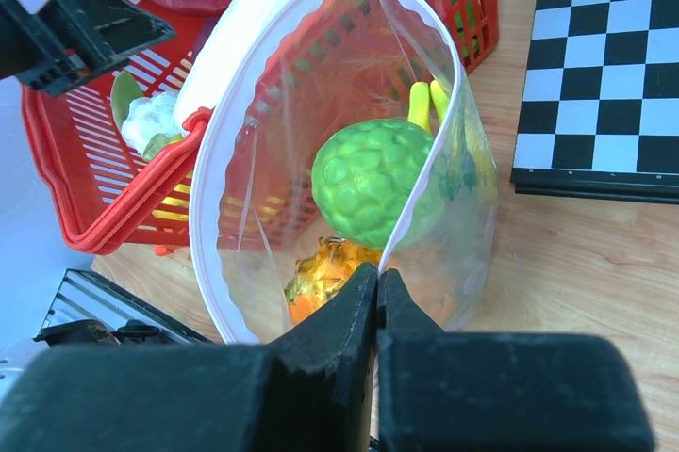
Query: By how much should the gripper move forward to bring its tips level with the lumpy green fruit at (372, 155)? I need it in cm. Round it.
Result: Still 7 cm.
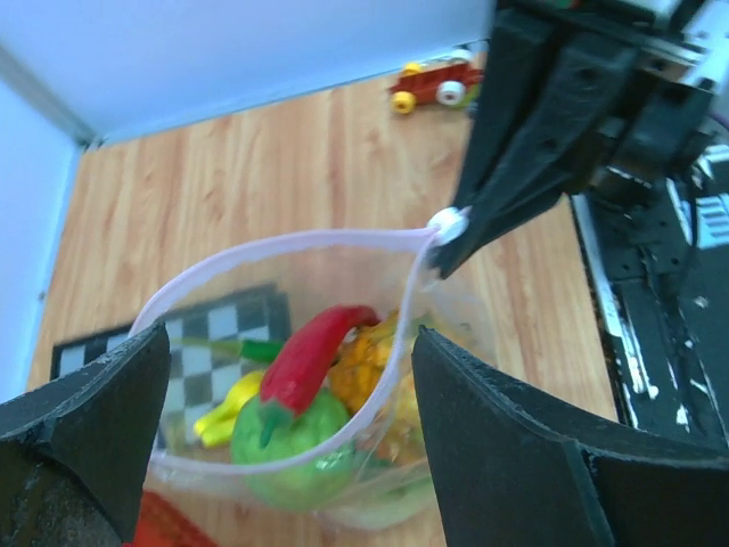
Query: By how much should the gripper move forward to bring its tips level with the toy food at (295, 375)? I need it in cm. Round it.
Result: Still 4 cm.
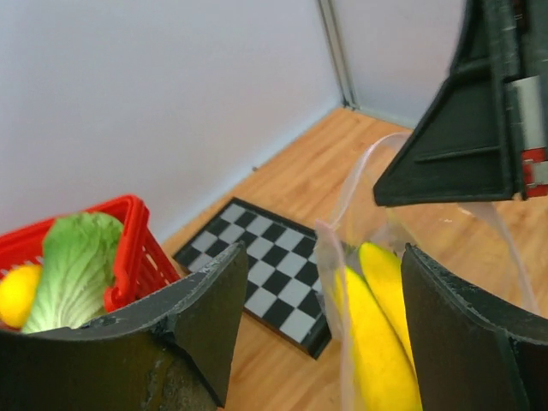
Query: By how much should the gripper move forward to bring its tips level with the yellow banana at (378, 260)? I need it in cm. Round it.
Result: Still 6 cm.
